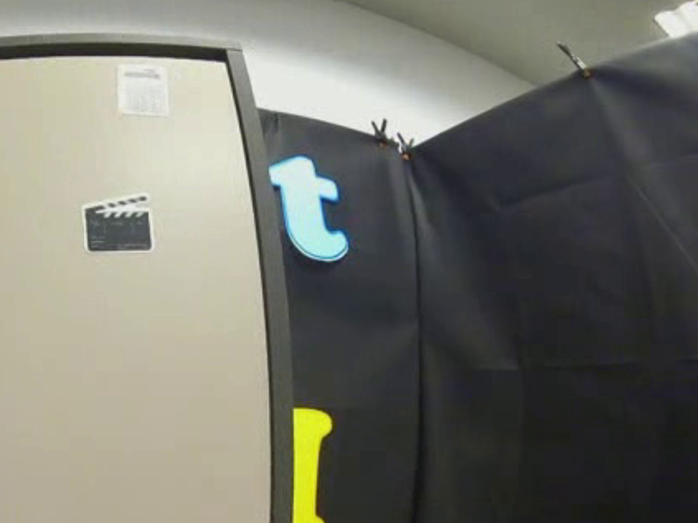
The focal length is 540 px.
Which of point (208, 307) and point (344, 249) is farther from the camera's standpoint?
point (344, 249)

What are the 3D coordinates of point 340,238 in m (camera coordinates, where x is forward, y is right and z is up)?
(1.402, -0.019, 0.067)

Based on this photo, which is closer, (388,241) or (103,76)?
(103,76)

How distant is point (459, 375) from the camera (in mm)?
1128

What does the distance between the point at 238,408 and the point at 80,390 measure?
4.28 inches

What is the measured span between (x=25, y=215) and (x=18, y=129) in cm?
8.4

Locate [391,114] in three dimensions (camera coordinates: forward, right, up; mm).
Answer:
(1968, 211, 623)

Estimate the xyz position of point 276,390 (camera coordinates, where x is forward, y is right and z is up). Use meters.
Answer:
(0.355, -0.049, -0.100)

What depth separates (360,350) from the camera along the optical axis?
1.325 metres

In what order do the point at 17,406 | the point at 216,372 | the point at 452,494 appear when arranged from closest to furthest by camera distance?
the point at 17,406 → the point at 216,372 → the point at 452,494

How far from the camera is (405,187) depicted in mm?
1424

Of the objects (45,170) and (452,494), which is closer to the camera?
(45,170)

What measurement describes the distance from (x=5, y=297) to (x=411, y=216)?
46.25 inches

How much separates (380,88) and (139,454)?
1.949 m

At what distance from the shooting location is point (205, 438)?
32.2 cm

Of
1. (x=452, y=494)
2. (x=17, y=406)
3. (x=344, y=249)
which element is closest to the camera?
(x=17, y=406)

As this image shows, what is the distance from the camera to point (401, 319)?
4.328 ft

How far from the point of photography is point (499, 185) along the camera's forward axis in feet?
3.708

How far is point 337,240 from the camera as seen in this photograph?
1.398m

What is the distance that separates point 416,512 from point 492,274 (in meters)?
0.604

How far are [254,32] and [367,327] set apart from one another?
114.0 centimetres

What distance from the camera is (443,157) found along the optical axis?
1.280 m

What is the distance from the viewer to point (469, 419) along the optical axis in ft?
3.529
